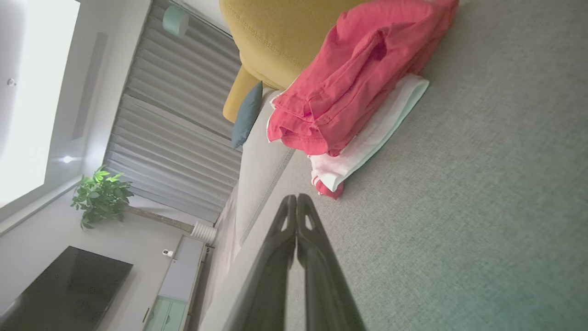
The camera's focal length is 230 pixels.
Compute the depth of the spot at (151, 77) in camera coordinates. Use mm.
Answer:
Approx. 3268 mm.
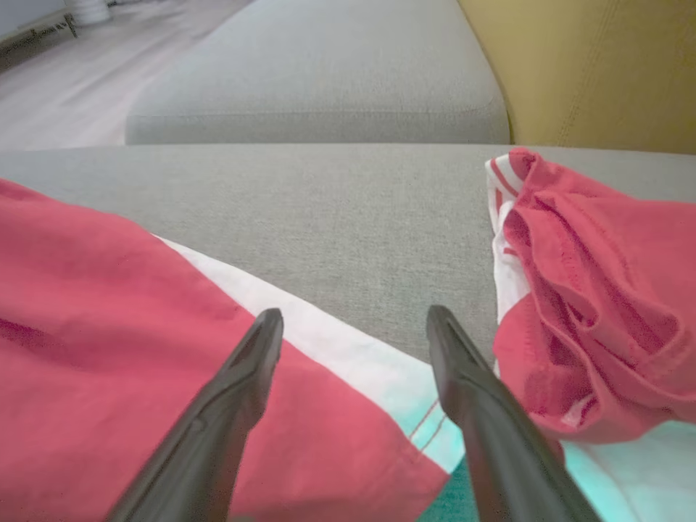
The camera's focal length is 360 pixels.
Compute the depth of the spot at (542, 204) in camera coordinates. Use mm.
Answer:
Approx. 168 mm.
